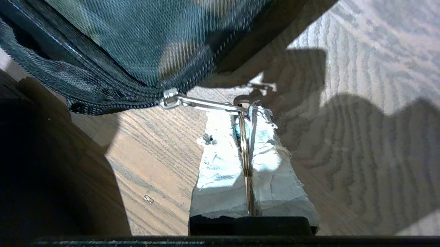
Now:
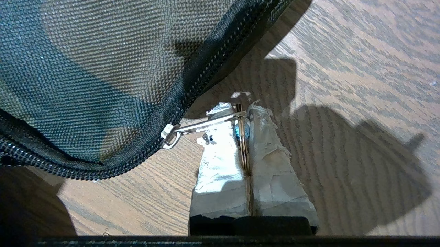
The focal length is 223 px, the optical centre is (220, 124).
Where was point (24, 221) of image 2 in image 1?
[76, 178]
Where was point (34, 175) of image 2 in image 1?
[85, 134]
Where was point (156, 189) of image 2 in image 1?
[198, 156]
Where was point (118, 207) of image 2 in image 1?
[160, 171]
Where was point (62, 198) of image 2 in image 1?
[109, 159]
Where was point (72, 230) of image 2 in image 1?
[116, 191]
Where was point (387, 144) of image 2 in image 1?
out of view
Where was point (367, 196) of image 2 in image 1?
[430, 180]
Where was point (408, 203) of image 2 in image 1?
out of view
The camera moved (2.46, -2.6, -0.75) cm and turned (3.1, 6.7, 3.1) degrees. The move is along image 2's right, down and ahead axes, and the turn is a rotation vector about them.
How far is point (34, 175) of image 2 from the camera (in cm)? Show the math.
Match in image 1: (85, 134)
Lens distortion: small
Corrected for the turn = (85, 134) rotated by (-3.1, -6.7, -3.1) degrees = (47, 156)
Shift in y = 156 − 175 = -19 px
Pixels from centre = 156 − 124 = 32 px
Depth = (focal length × move down − pixels from centre × move ahead) ÷ shift = (223 × (-2.6) − 32 × (-0.75)) ÷ (-19) = (-579.8 − (-24)) ÷ (-19) = -555.8 ÷ (-19) = 29.3 cm
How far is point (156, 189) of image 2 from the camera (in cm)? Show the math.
Match in image 1: (198, 156)
Lens distortion: small
Corrected for the turn = (198, 156) rotated by (-3.1, -6.7, -3.1) degrees = (173, 171)
Shift in y = 171 − 189 = -18 px
Pixels from centre = 171 − 124 = 47 px
Depth = (focal length × move down − pixels from centre × move ahead) ÷ shift = (223 × (-2.6) − 47 × (-0.75)) ÷ (-18) = (-579.8 − (-35.25)) ÷ (-18) = -544.55 ÷ (-18) = 30.3 cm
